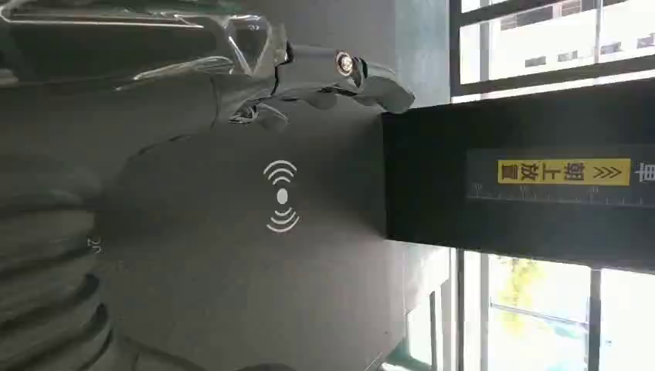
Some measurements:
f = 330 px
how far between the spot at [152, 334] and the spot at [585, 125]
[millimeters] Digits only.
341
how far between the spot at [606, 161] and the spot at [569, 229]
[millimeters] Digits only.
63
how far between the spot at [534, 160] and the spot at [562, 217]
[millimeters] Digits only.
55
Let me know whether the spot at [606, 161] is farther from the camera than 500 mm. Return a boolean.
false
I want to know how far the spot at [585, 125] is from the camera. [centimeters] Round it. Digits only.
27
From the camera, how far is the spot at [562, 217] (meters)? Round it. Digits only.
0.29
